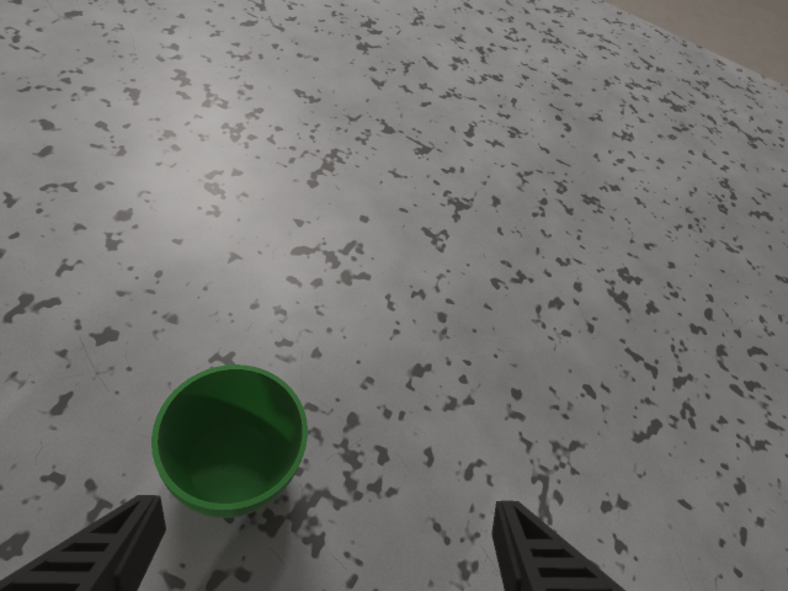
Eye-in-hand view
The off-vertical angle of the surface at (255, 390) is 8 deg.
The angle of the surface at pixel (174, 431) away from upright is 11 deg.
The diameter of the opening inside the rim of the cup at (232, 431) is 4.8 cm.
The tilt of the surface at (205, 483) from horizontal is 0 deg.
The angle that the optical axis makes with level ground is 53 deg.
